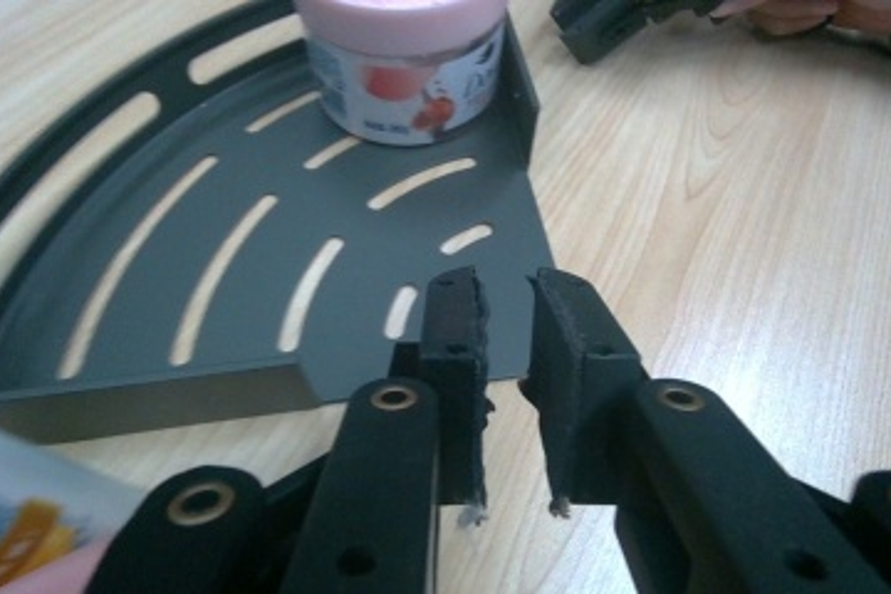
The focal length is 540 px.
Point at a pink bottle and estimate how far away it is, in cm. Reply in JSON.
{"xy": [407, 55], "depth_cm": 21.6}
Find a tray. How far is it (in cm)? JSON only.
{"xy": [159, 320], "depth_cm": 21.1}
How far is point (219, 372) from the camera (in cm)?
16.4
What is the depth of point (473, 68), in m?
0.236
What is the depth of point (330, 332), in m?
0.210
